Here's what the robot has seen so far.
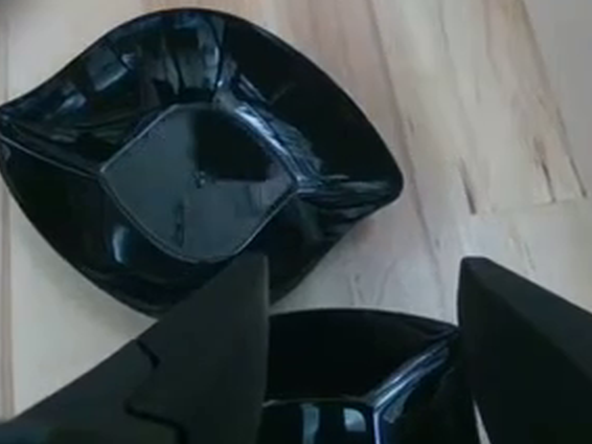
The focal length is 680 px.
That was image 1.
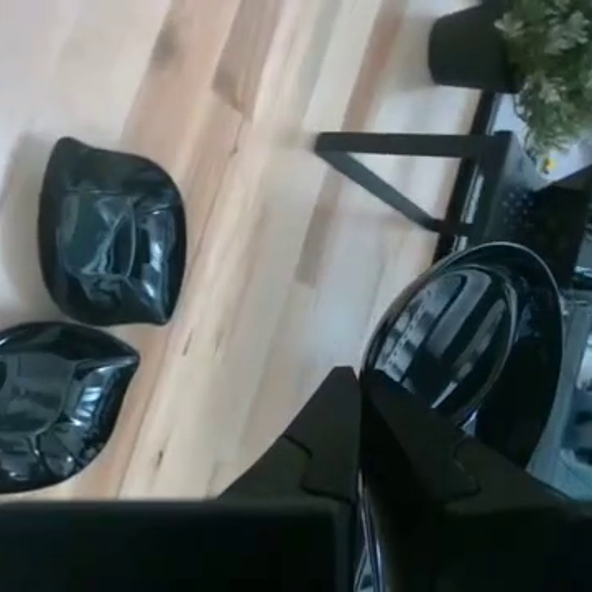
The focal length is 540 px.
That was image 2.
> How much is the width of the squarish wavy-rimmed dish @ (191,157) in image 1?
The squarish wavy-rimmed dish @ (191,157) in image 1 is roughly 8.4 cm across.
